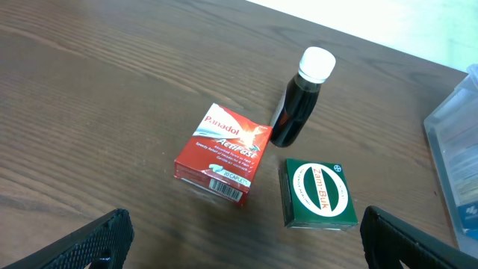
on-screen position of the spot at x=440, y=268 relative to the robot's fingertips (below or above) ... Below.
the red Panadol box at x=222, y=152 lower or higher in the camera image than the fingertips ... Higher.
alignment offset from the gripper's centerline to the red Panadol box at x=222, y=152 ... Left: 1.7 cm, then down: 4.4 cm.
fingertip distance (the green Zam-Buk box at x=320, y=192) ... 15.6 cm.
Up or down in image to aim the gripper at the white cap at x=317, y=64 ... Up.
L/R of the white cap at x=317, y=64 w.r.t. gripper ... Right.
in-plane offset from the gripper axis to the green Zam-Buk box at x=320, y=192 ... Right: 7.6 cm, then down: 7.8 cm.
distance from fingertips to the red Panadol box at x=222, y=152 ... 13.6 cm.
